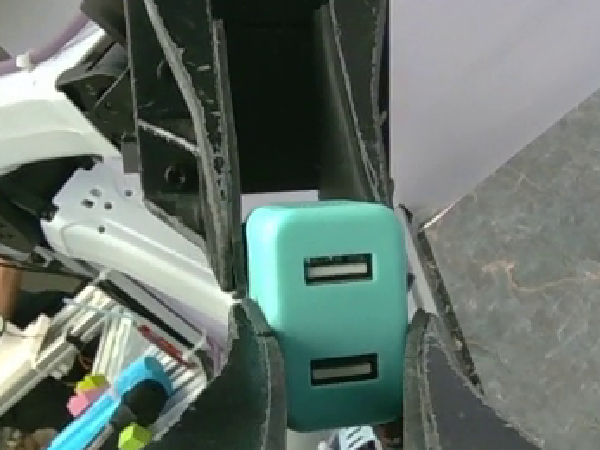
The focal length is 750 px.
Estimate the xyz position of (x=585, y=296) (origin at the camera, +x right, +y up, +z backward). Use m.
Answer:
(0.218, -0.055, -0.552)

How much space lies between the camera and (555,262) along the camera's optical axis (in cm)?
60.2

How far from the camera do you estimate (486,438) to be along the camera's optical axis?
8.2 cm

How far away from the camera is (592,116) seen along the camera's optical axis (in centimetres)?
70.1

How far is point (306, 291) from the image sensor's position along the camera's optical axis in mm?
131

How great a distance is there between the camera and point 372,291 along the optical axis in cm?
13.2

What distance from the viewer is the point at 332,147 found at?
0.612 feet

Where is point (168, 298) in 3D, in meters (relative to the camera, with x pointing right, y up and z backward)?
(-0.150, -0.086, -0.886)

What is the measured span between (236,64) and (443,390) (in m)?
0.144

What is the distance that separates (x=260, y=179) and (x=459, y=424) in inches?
6.04

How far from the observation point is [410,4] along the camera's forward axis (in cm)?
75.0

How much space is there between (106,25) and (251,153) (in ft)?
0.443

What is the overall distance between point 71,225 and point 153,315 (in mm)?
386

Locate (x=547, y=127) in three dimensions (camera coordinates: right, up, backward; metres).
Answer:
(0.278, 0.109, -0.818)

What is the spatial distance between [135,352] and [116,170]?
63.0 centimetres

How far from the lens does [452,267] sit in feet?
2.309

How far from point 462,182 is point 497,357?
311 millimetres

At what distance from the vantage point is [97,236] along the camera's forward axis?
1.761 ft
